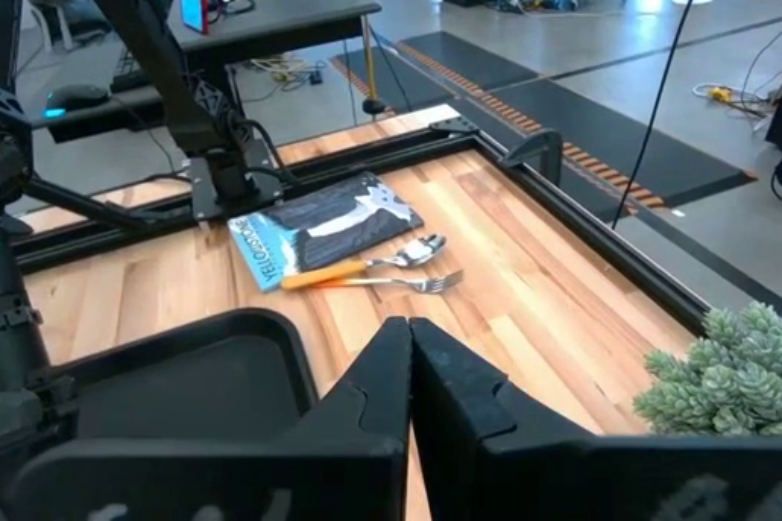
(1) If a tool sweeps the fork at 424,284 rightward in the camera image, does the fork at 424,284 get closer to the plant at 761,383?
Solution: Yes.
(2) If every pixel's x is replaced by image width minus x, does the plant at 761,383 then sit to the left or right of the fork at 424,284?
Solution: Left.
(3) Suppose a cable pulls the fork at 424,284 and the plant at 761,383 toward the lens at the same speed. Does the plant at 761,383 arrive first?
Solution: Yes.
(4) Considering only the plant at 761,383 and the fork at 424,284, is the fork at 424,284 in the foreground or the background?
Solution: The background.
(5) Which of the fork at 424,284 or the plant at 761,383 has the larger y coordinate if y increases upward in the image?
Solution: The fork.
(6) If the items were numbered upward starting from the bottom of the picture, which of the fork at 424,284 or the plant at 761,383 gets the smaller number?
Solution: The plant.
